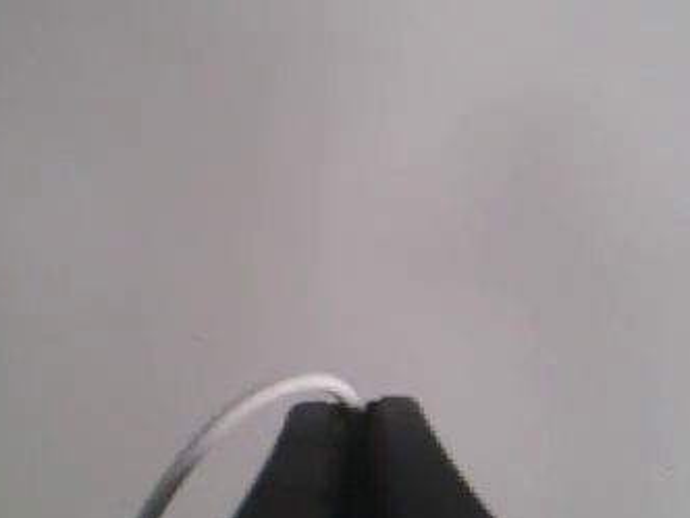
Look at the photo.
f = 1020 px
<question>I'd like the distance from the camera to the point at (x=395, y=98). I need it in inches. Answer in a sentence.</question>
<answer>The distance from the camera to the point at (x=395, y=98) comes out to 22.6 in.</answer>
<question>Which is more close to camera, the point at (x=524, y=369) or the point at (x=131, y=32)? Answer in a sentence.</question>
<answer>Of the point at (x=524, y=369) and the point at (x=131, y=32), nearest the camera position is the point at (x=524, y=369).</answer>
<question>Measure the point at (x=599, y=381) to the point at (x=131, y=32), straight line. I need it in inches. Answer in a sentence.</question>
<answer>Measured in 3D, the distance from the point at (x=599, y=381) to the point at (x=131, y=32) is 14.1 in.</answer>
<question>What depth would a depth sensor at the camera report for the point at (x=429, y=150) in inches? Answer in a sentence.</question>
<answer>The camera sees the point at (x=429, y=150) at a depth of 22.4 in.</answer>
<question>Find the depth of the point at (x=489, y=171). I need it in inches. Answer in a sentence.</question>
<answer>Relative to the camera, the point at (x=489, y=171) sits at a depth of 21.9 in.</answer>
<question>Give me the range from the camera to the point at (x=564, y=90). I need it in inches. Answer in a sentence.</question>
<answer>Judging by eye, the point at (x=564, y=90) is 20.8 in from the camera.</answer>
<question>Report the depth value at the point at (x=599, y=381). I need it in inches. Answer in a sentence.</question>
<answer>The point at (x=599, y=381) appears at a camera distance of 21.6 in.</answer>
